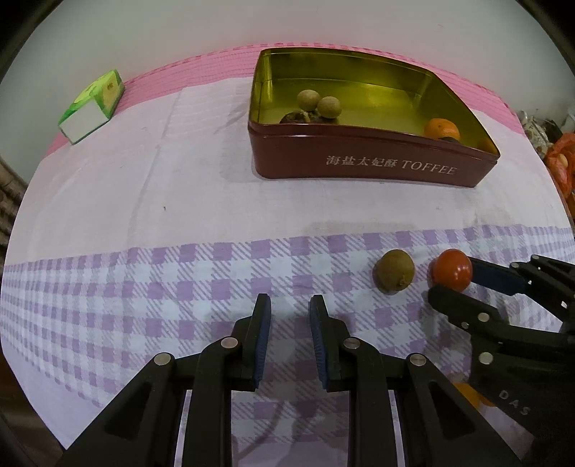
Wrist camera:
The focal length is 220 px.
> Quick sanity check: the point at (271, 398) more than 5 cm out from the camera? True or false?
true
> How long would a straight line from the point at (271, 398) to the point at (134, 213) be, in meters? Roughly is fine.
about 0.18 m
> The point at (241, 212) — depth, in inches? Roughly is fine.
about 6 in
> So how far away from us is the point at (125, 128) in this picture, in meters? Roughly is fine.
about 0.21 m
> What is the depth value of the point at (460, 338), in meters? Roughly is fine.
about 0.12 m
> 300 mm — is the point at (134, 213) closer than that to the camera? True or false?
true
